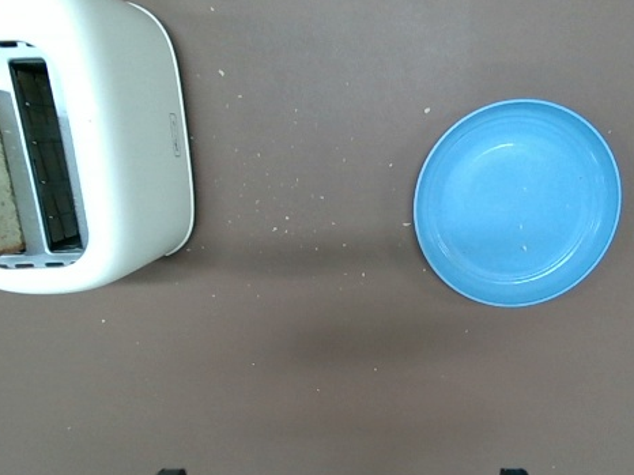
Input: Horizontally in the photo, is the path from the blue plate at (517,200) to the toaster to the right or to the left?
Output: left
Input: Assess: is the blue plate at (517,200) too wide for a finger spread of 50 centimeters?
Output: nope
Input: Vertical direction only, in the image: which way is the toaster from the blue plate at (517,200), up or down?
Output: up
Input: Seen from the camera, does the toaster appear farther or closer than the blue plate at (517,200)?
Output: closer
